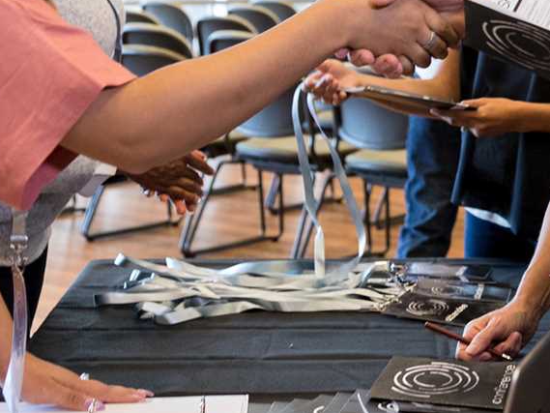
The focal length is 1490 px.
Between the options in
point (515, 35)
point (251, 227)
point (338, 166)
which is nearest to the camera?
point (515, 35)

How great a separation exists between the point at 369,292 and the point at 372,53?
0.69 metres

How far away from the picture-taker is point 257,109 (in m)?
1.38

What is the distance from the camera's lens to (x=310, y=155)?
20.5 feet

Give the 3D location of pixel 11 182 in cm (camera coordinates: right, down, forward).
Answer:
(-22, -2, 129)

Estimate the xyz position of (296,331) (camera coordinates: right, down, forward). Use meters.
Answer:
(0.03, 0.17, 2.03)

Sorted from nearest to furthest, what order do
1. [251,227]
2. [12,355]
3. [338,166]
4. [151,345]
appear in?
1. [12,355]
2. [151,345]
3. [338,166]
4. [251,227]

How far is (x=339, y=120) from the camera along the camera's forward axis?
591cm

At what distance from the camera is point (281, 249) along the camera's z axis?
21.1ft

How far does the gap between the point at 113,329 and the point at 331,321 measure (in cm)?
29

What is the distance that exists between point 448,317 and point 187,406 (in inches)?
22.9

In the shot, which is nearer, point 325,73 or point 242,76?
point 242,76

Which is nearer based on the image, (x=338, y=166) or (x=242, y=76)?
(x=242, y=76)

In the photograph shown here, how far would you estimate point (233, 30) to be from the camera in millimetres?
7854

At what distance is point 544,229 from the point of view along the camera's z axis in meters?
2.10

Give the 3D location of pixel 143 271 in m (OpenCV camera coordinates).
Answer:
(-0.21, 0.10, 2.41)

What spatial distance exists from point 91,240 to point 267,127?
0.91 meters

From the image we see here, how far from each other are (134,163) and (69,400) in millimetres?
369

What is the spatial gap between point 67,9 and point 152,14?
6.91 meters

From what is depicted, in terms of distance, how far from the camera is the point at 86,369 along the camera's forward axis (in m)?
1.83

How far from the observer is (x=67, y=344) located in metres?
1.96

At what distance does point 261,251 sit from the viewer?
6.37m

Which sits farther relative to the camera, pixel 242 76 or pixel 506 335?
pixel 506 335
